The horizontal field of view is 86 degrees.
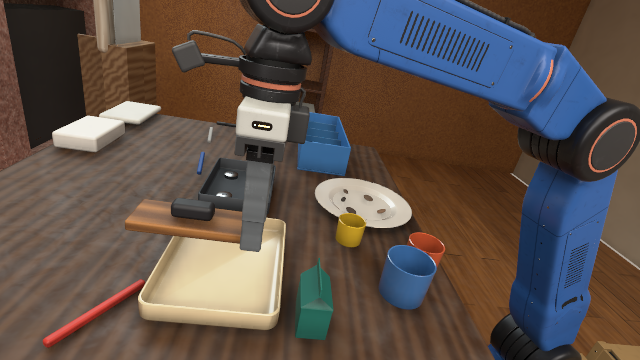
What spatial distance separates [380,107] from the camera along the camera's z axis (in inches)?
142.98

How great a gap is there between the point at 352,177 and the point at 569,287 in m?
0.61

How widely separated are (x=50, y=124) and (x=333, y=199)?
265.9 centimetres

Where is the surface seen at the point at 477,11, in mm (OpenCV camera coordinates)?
(166, -177, 361)

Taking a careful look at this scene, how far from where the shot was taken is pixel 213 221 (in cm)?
42.5

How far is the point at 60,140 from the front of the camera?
0.90 meters

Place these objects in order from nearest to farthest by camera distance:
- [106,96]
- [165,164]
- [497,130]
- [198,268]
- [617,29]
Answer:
[198,268], [165,164], [106,96], [617,29], [497,130]

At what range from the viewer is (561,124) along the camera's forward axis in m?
0.46

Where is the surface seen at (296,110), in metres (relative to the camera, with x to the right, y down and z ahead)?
(-0.025, -0.074, 0.363)

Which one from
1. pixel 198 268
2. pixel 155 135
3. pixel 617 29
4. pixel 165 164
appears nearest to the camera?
pixel 198 268

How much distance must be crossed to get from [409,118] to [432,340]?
3.38 meters

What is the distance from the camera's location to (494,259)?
89.79 inches

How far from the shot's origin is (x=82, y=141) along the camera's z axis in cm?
90.2

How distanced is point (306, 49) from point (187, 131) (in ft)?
3.17

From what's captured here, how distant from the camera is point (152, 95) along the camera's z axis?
2.28 meters

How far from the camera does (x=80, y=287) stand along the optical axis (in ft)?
1.70

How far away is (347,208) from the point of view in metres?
0.87

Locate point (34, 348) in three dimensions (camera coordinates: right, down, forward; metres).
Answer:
(-0.352, 0.208, 0.424)

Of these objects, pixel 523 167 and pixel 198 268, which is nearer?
pixel 198 268

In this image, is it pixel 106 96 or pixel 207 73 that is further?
pixel 207 73

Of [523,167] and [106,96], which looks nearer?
[106,96]

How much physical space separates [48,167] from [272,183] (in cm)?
52.7

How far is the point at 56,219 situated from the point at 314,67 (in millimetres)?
3055
